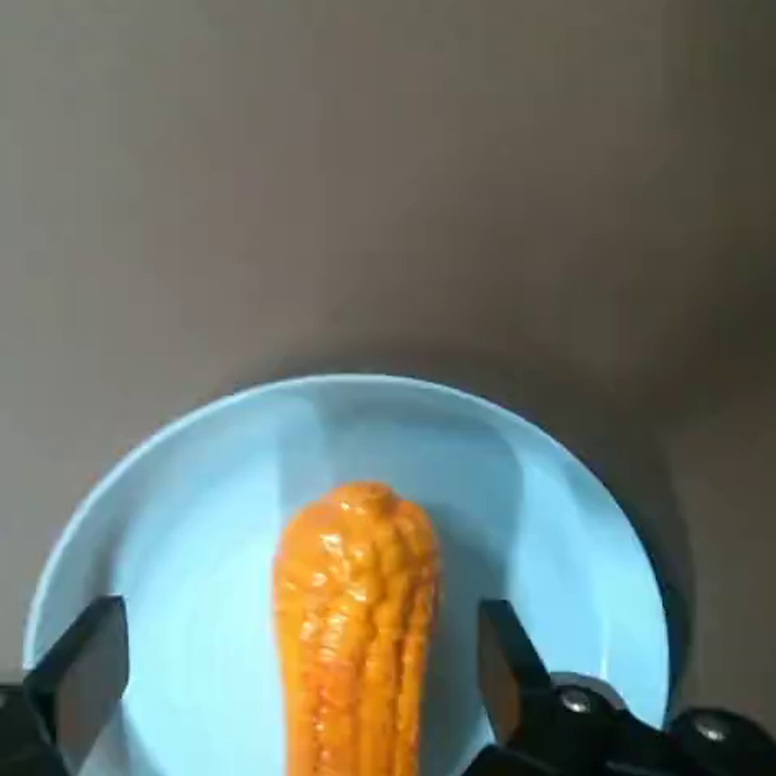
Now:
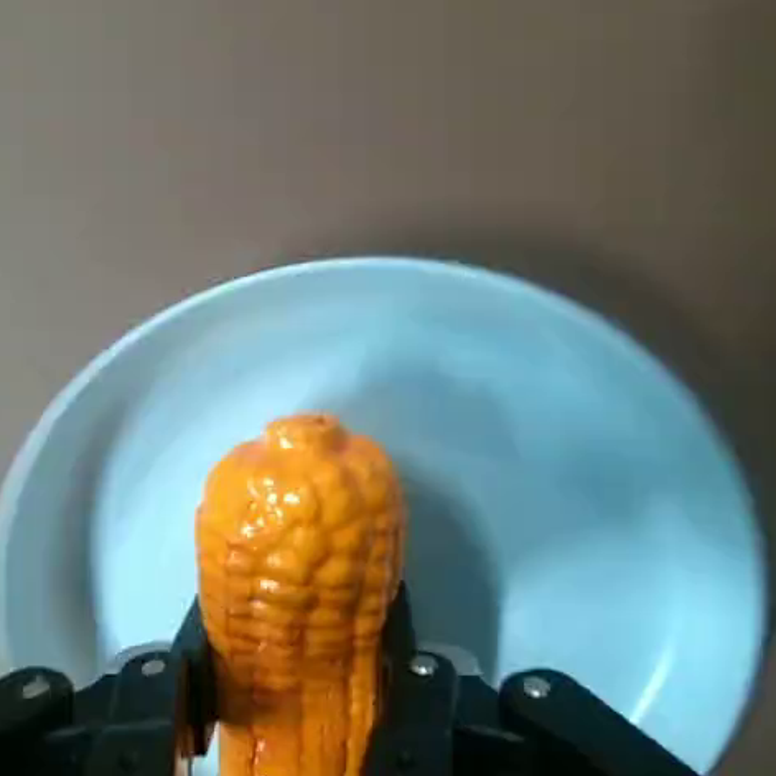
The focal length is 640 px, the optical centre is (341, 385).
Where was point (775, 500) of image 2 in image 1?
[669, 506]
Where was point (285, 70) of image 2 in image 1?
[217, 232]
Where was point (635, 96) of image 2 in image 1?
[487, 212]
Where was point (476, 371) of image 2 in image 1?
[406, 441]
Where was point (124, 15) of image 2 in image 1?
[86, 210]
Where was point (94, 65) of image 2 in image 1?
[67, 249]
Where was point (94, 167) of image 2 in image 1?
[76, 326]
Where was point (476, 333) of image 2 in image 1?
[399, 411]
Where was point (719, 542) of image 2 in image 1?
[627, 549]
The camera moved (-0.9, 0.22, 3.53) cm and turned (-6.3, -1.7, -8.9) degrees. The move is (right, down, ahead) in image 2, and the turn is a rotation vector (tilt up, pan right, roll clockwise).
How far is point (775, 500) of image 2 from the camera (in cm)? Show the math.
In image 1: (669, 506)
Lens distortion: small
Corrected for the turn = (669, 506) rotated by (6.3, 1.7, 8.9) degrees = (669, 486)
Disparity in x = 669 - 775 = -106 px
Pixels from centre = 669 - 341 = 328 px
Depth = (focal length · move right - pixels from centre · move ahead) / disparity = (640 · (-0.9) - 328 · 3.53) / (-106) = (-576 - 1157.84) / (-106) = -1733.84 / (-106) = 16.4 cm
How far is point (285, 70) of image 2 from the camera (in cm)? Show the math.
In image 1: (217, 232)
Lens distortion: small
Corrected for the turn = (217, 232) rotated by (6.3, 1.7, 8.9) degrees = (264, 140)
Disparity in y = 140 - 70 = 70 px
Pixels from centre = 140 - 385 = -245 px
Depth = (focal length · move down - pixels from centre · move ahead) / disparity = (640 · 0.22 - (-245) · 3.53) / 70 = (140.8 - (-864.85)) / 70 = 1005.65 / 70 = 14.4 cm
